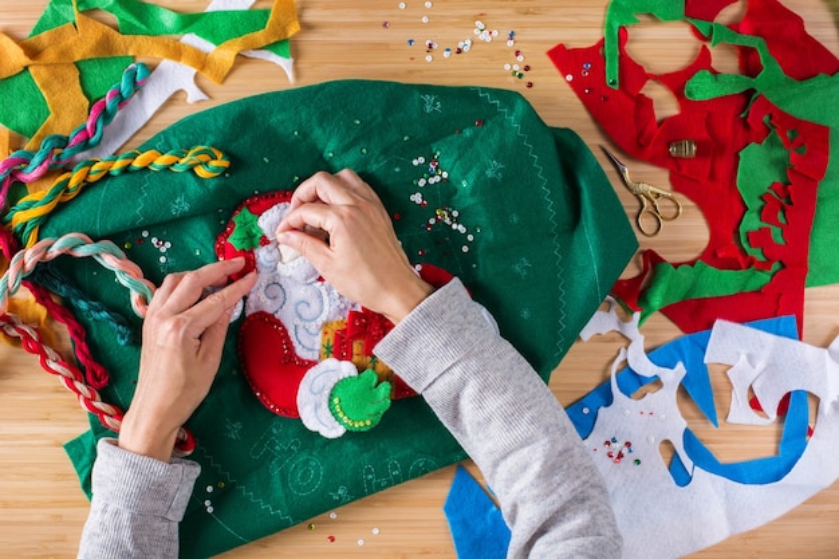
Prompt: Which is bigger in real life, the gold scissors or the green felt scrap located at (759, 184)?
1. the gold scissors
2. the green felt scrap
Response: 2.

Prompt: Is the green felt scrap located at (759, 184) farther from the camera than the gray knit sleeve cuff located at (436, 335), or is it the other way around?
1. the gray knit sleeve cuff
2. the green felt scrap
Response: 2.

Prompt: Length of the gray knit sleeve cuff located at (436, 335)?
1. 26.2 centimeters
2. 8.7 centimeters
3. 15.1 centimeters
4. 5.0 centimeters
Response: 2.

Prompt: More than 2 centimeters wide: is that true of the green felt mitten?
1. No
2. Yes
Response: 2.

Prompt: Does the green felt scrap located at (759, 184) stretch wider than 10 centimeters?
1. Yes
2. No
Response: 2.

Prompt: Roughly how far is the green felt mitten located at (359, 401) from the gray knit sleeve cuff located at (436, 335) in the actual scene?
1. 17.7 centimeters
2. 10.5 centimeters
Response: 2.

